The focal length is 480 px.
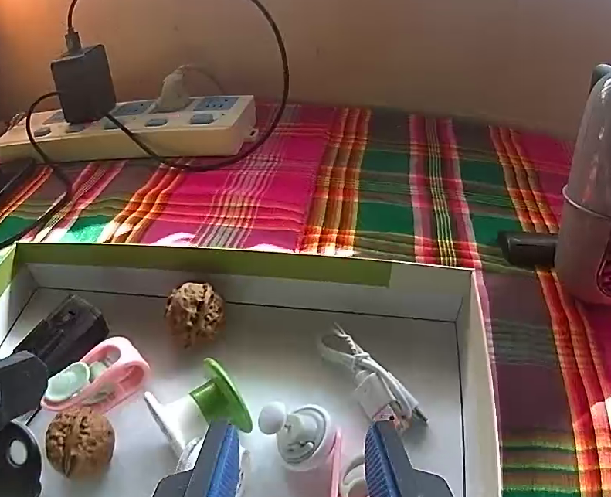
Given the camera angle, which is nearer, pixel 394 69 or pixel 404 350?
pixel 404 350

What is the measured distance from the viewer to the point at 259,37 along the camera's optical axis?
428 mm

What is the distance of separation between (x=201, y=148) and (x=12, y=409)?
0.920 ft

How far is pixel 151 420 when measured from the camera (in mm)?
185

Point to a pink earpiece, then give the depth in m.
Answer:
(346, 493), 0.146 m

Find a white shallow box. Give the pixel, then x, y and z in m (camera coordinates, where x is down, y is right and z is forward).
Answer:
(470, 355), at (0.043, 0.070, 0.188)

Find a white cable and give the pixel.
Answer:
(367, 374)

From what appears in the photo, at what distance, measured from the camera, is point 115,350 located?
0.626ft

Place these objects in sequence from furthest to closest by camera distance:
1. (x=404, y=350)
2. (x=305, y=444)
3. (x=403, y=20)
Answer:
1. (x=403, y=20)
2. (x=404, y=350)
3. (x=305, y=444)

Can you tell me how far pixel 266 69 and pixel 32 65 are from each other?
0.950ft

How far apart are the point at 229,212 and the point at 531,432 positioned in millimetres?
221

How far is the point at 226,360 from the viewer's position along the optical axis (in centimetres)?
20.8

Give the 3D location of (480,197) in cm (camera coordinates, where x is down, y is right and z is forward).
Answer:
(-3.9, 12.4, 32.3)

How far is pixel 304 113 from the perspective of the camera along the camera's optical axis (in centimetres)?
43.5

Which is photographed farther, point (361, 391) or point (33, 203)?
point (33, 203)

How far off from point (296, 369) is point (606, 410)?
15.0cm

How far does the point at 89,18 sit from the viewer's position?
43.6 cm

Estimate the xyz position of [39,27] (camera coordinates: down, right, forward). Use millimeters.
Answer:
(-267, -300, 444)

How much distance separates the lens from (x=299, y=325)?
22.3cm

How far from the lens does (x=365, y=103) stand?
0.45m
